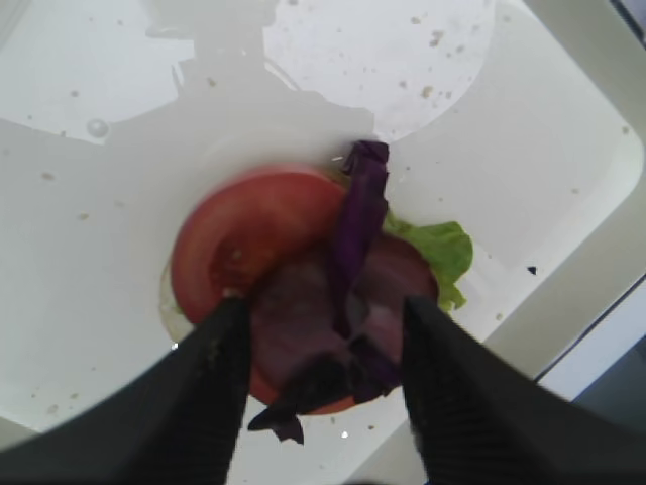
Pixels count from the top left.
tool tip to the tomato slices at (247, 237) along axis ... 2.8 cm
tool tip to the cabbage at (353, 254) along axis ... 2.3 cm
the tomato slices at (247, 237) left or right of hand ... Left
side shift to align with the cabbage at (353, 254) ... Right 0.8 cm
